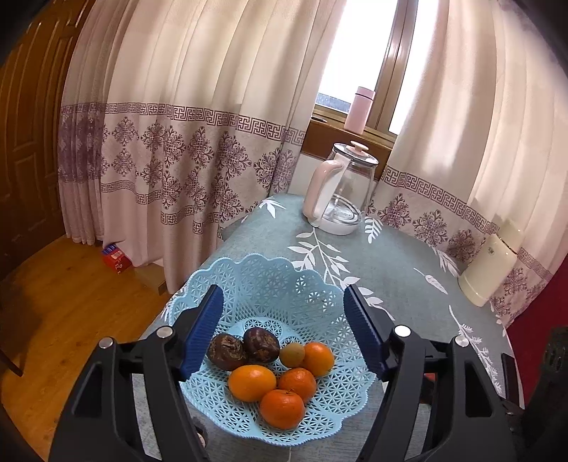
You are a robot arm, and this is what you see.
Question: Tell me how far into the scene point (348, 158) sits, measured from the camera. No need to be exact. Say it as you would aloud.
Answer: forty-three centimetres

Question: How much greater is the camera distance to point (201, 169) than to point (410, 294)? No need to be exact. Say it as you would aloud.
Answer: thirty-one centimetres

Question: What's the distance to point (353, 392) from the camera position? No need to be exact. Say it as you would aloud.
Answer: seventeen centimetres

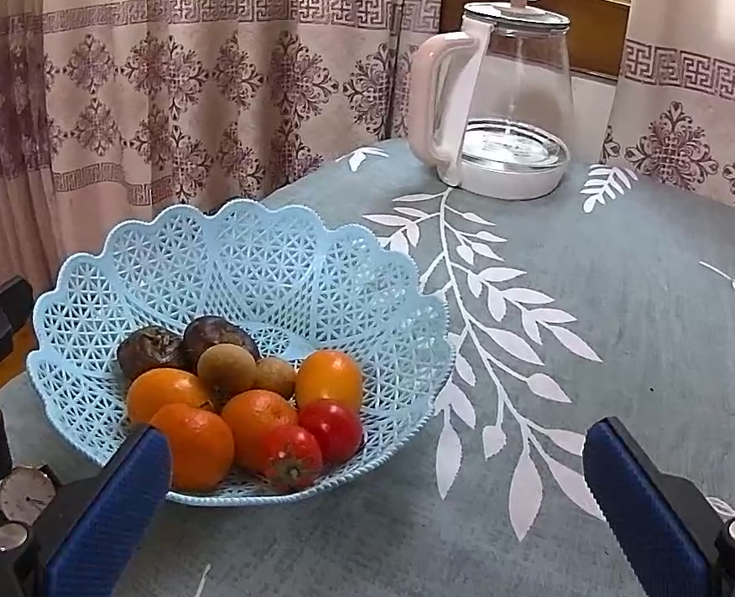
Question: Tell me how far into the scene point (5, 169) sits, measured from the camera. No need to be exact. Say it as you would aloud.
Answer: one hundred seventeen centimetres

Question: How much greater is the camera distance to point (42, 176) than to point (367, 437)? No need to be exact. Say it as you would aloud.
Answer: one hundred centimetres

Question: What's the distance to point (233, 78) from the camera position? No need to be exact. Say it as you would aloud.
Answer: seventy-nine centimetres

